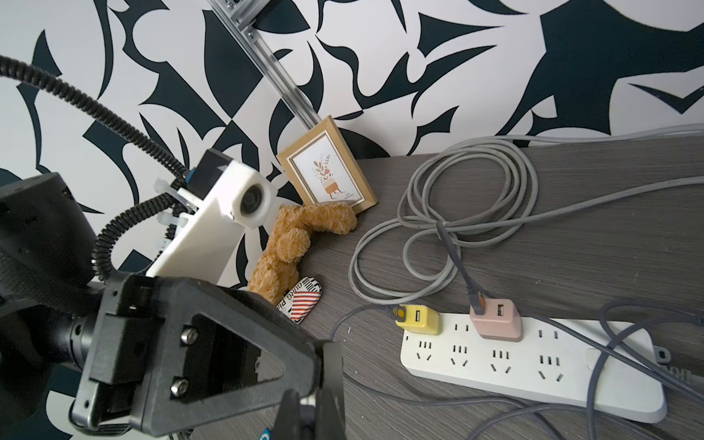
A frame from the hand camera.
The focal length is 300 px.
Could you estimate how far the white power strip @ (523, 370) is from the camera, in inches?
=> Roughly 12.9 inches.
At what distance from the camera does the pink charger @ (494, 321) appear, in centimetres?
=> Roughly 32.5 centimetres.
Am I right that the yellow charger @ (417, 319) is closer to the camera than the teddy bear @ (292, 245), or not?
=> Yes.
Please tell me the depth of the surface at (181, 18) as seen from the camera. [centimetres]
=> Roughly 55.2 centimetres.
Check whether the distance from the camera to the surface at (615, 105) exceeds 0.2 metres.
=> Yes.
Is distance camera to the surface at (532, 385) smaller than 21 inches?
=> Yes.
